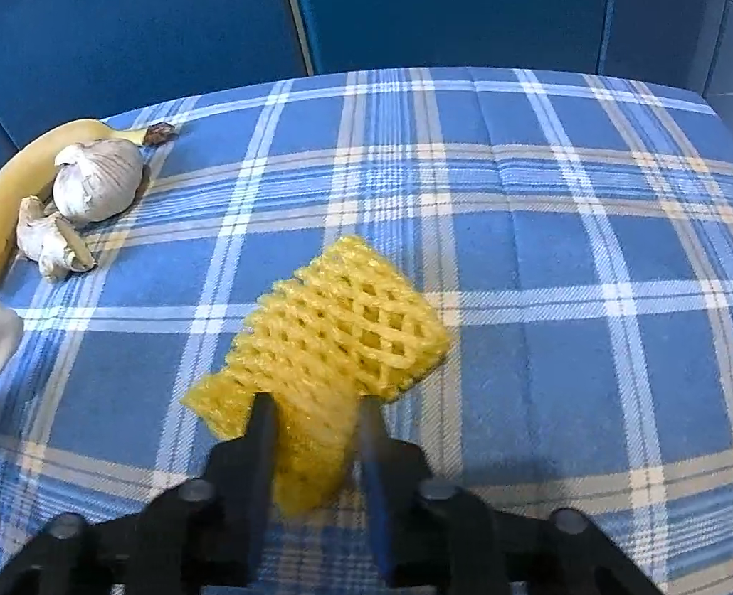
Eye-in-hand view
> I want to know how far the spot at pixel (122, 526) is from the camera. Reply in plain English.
From the lens, the spot at pixel (122, 526) is about 67 millimeters away.
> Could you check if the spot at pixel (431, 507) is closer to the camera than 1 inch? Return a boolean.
false
